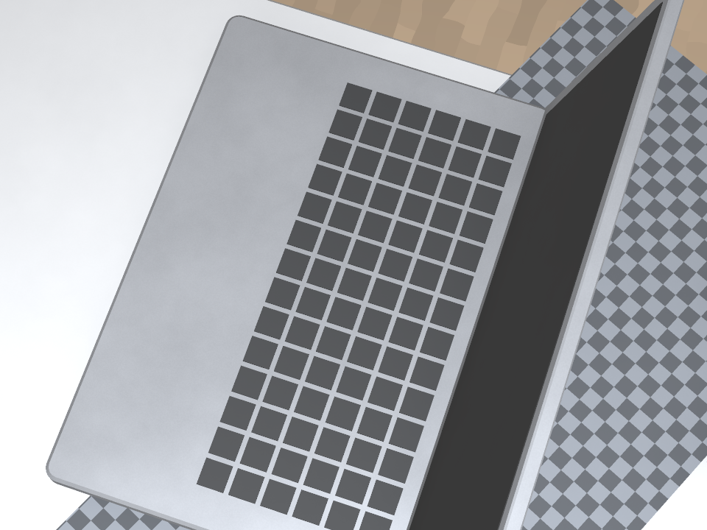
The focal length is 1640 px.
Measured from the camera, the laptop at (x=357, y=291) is 96 cm away.
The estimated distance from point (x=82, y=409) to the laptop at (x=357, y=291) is 17 cm.
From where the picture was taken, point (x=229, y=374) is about 95 cm away.
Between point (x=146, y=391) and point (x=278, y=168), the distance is 16 cm.
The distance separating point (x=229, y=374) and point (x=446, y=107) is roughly 21 cm.
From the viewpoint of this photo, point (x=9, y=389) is 96 cm away.
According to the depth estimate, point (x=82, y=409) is 94 cm from the camera.
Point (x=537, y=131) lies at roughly 100 cm from the camera.
